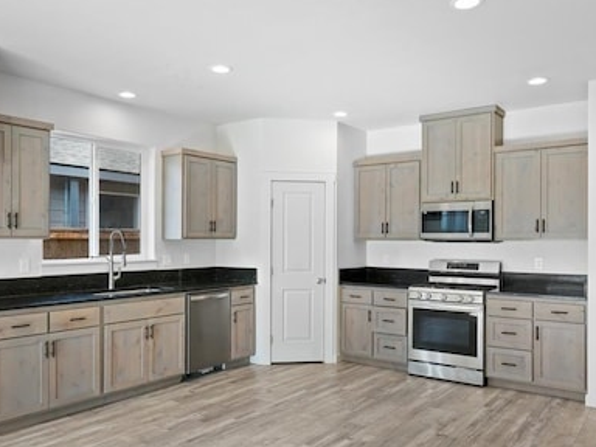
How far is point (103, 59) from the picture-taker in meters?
4.05

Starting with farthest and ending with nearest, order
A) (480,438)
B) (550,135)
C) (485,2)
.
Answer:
1. (550,135)
2. (480,438)
3. (485,2)

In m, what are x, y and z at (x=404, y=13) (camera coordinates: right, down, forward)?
(0.65, -1.28, 3.22)

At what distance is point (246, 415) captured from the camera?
425 cm

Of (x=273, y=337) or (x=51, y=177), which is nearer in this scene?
(x=51, y=177)

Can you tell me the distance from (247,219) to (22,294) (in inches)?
98.4

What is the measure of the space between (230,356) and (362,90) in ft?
10.0

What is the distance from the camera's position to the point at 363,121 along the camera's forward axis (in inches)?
245

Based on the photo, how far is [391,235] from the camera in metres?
6.15

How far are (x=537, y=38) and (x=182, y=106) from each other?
341cm

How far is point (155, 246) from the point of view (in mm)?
5689

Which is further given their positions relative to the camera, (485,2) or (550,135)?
(550,135)

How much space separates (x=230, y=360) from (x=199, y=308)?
764 millimetres

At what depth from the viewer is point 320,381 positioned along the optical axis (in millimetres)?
5296

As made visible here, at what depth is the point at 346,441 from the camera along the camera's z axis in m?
3.72

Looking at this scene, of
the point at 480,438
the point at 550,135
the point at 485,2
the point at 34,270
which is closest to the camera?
the point at 485,2

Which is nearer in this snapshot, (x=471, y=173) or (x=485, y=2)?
(x=485, y=2)

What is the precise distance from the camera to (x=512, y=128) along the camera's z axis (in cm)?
566

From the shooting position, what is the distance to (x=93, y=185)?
523 centimetres

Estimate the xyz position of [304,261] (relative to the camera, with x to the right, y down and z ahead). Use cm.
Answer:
(8, 44, 612)

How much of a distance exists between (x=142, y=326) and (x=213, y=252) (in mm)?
1695

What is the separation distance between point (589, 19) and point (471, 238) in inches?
102

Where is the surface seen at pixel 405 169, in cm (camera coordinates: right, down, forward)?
(123, -61, 607)
